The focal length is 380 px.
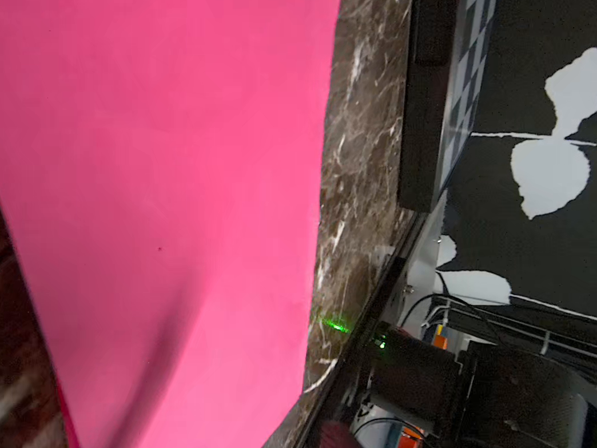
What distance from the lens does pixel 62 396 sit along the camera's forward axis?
8.8 cm

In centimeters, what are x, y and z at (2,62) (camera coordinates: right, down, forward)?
(-5.4, -2.8, 6.1)

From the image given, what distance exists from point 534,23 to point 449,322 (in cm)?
42.8

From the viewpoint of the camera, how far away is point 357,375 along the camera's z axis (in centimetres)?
32.4

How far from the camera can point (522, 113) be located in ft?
1.69

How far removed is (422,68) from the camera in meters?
0.30

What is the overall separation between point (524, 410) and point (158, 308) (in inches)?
9.88

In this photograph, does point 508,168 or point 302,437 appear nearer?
point 302,437

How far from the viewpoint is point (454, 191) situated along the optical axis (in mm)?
610

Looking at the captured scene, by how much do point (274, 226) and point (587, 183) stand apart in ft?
1.65

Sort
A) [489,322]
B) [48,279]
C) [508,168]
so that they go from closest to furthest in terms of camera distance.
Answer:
[48,279] → [508,168] → [489,322]

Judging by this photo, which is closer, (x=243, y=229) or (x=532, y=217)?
(x=243, y=229)

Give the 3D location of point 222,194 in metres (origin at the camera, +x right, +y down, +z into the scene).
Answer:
(-0.025, -0.009, 0.122)

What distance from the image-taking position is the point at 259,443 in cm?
20.4

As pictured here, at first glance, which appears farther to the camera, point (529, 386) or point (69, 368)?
point (529, 386)

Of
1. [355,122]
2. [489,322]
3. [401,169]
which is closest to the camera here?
[355,122]

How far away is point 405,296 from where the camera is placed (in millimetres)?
448

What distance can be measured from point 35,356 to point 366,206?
0.788ft

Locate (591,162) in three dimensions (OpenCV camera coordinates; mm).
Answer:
(320, -65, 519)

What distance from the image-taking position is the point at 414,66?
0.30 meters

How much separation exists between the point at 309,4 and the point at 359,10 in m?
0.06

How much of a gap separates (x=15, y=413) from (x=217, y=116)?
0.09m

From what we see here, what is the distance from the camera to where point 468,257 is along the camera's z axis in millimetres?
666
